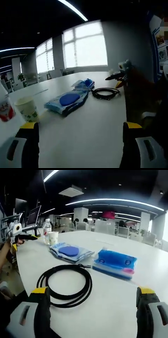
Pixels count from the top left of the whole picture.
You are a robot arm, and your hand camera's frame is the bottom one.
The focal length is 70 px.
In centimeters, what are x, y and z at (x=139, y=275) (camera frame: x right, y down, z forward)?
(19.5, 7.6, 20.1)

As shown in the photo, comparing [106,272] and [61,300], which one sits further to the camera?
[106,272]

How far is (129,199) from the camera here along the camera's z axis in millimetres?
2539

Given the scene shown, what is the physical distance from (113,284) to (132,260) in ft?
0.32

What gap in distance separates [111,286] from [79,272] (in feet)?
0.34

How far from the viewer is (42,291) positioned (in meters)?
0.08

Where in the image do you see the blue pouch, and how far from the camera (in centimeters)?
[114, 264], 21.9 centimeters

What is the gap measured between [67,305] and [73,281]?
0.08 metres

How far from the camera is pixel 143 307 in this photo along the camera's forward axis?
0.142 feet

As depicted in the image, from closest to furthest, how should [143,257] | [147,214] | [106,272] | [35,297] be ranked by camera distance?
[35,297] < [106,272] < [143,257] < [147,214]

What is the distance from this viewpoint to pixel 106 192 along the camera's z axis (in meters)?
2.63

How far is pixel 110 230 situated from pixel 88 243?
1.25m

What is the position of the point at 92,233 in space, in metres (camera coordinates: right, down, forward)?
(0.117, -0.281, 1.006)

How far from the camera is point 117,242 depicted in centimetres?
65.2

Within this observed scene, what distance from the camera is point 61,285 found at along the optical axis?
17.0 cm

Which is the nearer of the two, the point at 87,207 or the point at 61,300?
the point at 61,300

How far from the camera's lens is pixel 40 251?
0.36 m

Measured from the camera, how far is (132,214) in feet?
12.72

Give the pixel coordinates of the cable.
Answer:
(64, 286)

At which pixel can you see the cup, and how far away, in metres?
(53, 238), 0.425 metres
